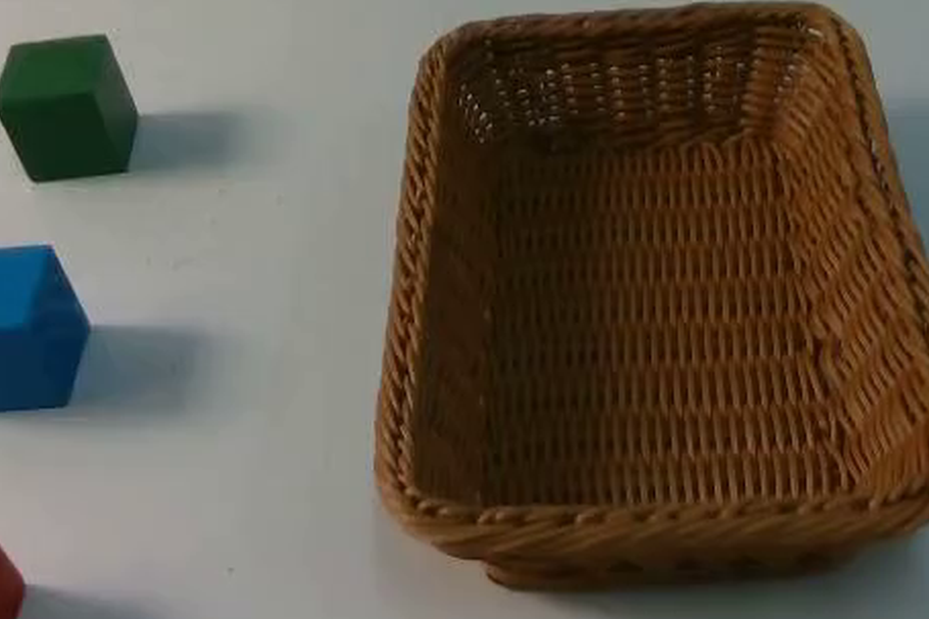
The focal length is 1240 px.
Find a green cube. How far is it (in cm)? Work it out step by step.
Pixel: (66, 105)
Edges: (57, 39), (74, 177)
Span in pixels = √((74 − 57)² + (177 − 39)²) = 139 px
Actual span ≈ 6.9 cm
Distance from the camera = focal length × actual span / span in pixels = 1240 × 6.9 / 139 = 61.6 cm
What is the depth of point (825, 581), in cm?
44.9
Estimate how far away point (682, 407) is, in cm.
50.1
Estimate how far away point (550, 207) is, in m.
0.589
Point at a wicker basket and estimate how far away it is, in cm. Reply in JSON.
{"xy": [672, 360], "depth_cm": 51.9}
